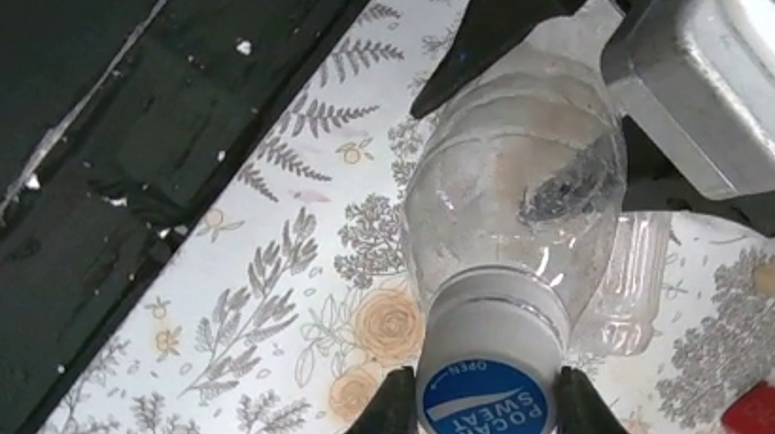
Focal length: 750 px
<question>How far must the end effector move forward until its tips are level with the bottle seen at (518, 183)?
a: 53 mm
b: 37 mm
c: 26 mm</question>
<answer>a</answer>
<question>How much do the fingers need to go left or right to get in line with the bottle seen at (518, 183)?</question>
<answer>right 6 mm</answer>
